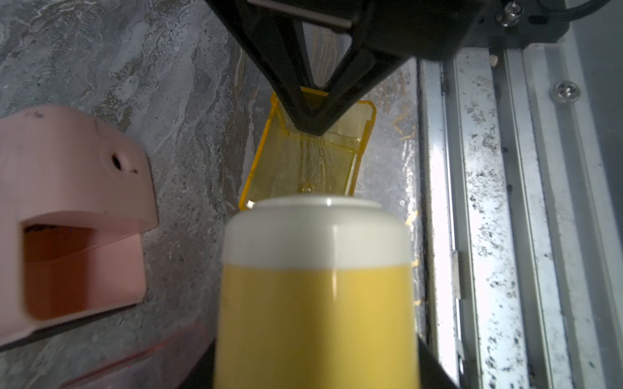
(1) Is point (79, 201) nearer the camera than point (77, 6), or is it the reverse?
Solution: point (79, 201)
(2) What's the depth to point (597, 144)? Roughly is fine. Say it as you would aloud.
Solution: five inches
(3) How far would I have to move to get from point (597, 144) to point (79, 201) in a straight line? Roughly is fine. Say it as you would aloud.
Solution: nine inches
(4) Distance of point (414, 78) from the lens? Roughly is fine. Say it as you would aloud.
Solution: six inches
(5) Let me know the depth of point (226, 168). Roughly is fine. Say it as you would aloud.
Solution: five inches
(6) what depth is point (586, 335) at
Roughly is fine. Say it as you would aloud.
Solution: four inches
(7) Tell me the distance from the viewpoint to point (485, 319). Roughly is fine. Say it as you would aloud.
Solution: five inches
